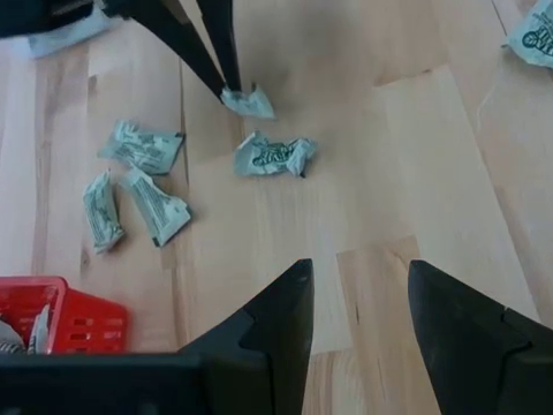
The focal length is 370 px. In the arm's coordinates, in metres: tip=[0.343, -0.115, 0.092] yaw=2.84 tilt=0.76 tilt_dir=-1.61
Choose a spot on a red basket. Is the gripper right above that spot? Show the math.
Red basket: pixel (25, 321)
Spot straight below the gripper: (390, 310)
Gap right in the picture ≈ -0.238 m
Gap up in the picture ≈ -0.001 m
Picture right, in the arm's axes = (cos(yaw), sin(yaw)) = (cos(2.84), sin(2.84)) = (-0.955, 0.297)
Picture up, in the arm's axes = (-sin(yaw), cos(yaw)) = (-0.297, -0.955)
Move = gap right × picture right + gap up × picture up = -0.238 × (-0.955, 0.297) + (-0.001) × (-0.297, -0.955) = (0.228, -0.070) m
Goal = tip + move = (0.343, -0.115) + (0.228, -0.070) = (0.571, -0.185) m
Distance to move = √(0.228² + (-0.070)²) = 0.239 m
Lined up (within 0.02 m)? 0.239 ≥ 0.02, so no
